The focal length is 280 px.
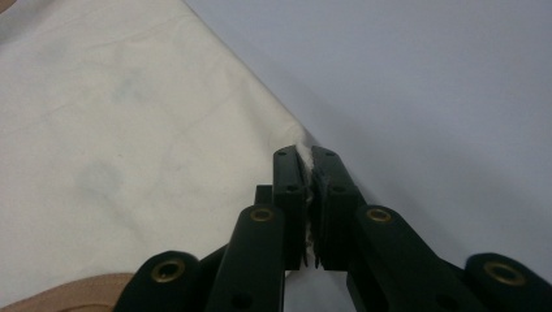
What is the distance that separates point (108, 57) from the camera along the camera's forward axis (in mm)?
177

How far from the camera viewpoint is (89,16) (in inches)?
7.96

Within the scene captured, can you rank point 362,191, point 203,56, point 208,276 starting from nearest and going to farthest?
point 208,276 → point 362,191 → point 203,56

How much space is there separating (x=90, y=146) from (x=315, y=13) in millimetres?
149

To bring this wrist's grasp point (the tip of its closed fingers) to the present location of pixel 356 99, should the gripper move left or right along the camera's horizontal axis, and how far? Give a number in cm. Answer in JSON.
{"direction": "right", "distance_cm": 3.1}

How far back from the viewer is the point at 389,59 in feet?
0.490

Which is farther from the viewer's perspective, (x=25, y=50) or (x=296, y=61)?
(x=25, y=50)

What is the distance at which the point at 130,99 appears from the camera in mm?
157

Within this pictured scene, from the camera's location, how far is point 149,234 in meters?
0.119

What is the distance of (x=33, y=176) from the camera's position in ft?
0.461

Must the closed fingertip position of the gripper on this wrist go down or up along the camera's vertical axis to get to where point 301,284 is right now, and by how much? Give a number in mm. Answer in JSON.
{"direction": "down", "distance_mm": 40}

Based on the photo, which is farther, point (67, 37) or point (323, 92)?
point (67, 37)

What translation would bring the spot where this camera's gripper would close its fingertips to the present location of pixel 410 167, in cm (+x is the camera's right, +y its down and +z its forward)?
(4.8, -0.2, 0.7)

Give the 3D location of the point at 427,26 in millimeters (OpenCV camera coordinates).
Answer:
(86, -73, 158)

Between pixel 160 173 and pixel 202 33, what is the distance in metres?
0.097

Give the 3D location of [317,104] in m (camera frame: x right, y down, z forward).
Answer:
(0.021, -0.025, 0.141)

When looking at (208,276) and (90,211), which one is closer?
(208,276)

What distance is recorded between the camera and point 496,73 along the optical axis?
0.449 ft

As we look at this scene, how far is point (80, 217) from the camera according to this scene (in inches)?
4.97

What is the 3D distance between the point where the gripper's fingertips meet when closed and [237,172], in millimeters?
30

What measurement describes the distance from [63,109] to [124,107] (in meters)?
0.038

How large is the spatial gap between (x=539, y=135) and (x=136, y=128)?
0.187 m

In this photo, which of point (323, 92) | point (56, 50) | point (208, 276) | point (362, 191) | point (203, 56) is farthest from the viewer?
point (56, 50)

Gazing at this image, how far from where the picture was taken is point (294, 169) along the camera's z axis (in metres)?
0.088

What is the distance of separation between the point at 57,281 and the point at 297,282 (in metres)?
0.097

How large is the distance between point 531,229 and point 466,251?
0.085ft

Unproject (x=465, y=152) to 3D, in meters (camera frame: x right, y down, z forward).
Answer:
(0.081, -0.001, 0.119)
